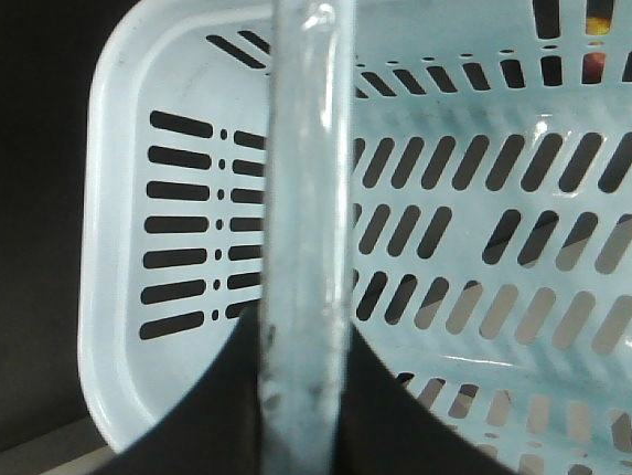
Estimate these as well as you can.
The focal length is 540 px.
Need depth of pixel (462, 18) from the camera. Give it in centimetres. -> Depth: 20.4 cm.
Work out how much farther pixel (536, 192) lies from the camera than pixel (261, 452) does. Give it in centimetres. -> Roughly 22.8 cm farther from the camera.
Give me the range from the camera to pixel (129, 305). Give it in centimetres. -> 25.1 cm.
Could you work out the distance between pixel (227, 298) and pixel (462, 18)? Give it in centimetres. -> About 19.1 cm.
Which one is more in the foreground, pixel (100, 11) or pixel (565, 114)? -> That would be pixel (565, 114).
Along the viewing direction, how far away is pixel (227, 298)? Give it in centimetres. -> The camera is 31.2 cm from pixel (227, 298).
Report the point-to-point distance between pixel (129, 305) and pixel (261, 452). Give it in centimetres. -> I get 20.0 cm.
